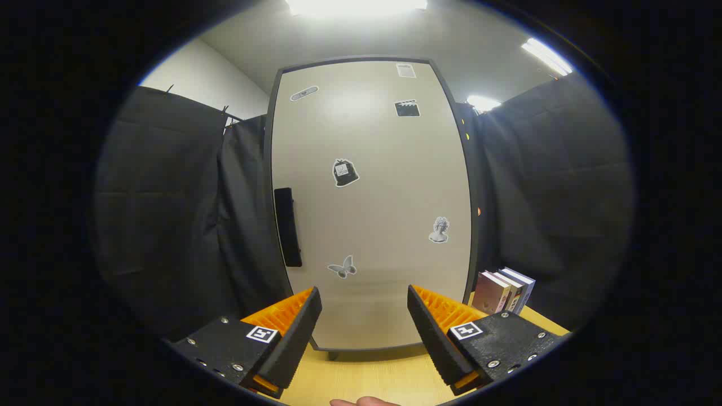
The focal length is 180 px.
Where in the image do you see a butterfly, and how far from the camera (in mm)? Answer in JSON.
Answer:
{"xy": [343, 269], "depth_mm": 302}

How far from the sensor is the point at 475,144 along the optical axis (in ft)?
3.139

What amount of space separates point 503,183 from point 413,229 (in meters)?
0.862

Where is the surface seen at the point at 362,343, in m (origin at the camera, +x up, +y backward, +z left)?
(-0.357, -0.323, 0.009)

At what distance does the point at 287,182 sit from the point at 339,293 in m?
0.245

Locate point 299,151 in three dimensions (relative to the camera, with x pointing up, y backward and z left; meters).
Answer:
(0.115, -0.287, 0.115)

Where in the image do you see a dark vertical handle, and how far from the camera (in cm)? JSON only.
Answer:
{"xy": [288, 226], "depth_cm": 28.0}

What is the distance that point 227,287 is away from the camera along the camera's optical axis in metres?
0.860

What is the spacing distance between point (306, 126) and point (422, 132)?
0.204 meters

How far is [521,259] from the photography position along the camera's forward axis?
26.77 inches

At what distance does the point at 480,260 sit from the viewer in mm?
950

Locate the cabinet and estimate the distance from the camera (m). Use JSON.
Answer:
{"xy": [369, 203], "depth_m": 0.294}

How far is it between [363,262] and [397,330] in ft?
0.700

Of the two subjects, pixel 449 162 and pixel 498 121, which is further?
pixel 498 121

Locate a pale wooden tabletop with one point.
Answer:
[361, 375]

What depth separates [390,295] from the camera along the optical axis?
0.307 metres

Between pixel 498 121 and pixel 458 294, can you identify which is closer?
pixel 458 294

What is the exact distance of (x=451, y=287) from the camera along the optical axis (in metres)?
0.307

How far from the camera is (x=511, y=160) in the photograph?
0.715 metres

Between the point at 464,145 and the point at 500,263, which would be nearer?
the point at 464,145

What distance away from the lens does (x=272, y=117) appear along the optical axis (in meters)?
0.282

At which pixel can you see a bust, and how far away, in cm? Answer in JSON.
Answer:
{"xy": [439, 230], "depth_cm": 29.6}

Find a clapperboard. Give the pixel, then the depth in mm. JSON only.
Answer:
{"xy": [407, 108], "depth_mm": 280}
